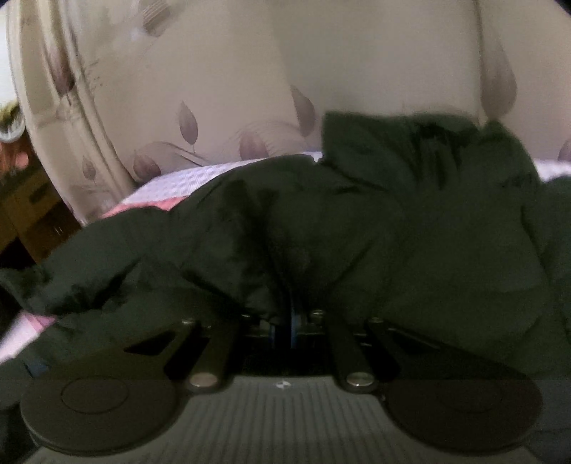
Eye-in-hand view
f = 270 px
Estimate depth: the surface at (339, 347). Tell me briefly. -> Estimated at 7.2 centimetres.
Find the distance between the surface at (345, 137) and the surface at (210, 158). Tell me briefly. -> 30.1 centimetres or so.
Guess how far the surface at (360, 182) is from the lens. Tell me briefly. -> The depth is 20.3 centimetres.
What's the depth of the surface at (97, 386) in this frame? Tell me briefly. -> I'd estimate 4.4 centimetres.
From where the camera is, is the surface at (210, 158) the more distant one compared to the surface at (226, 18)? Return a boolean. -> True
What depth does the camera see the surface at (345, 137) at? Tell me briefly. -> 24.4 centimetres, roughly.
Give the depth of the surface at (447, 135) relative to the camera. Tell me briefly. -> Maybe 21.4 centimetres.
